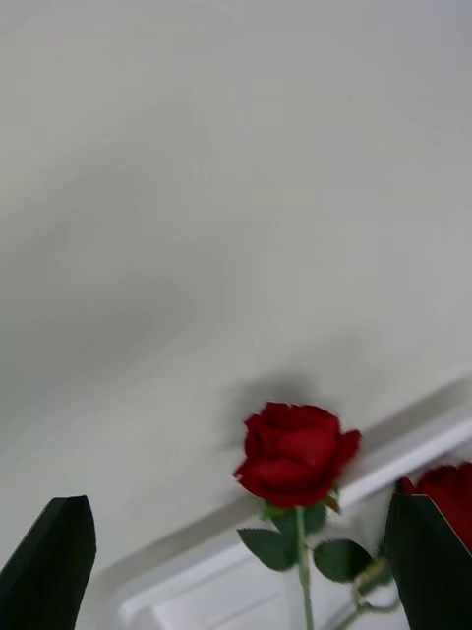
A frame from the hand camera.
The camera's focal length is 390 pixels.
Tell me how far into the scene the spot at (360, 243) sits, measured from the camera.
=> Approx. 12.4 in
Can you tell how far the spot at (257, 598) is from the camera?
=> Approx. 12.9 in
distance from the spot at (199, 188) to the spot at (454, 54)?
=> Approx. 8.9 in
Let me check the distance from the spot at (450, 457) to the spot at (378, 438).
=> Approx. 2.2 in
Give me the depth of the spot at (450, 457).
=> Approx. 11.4 in
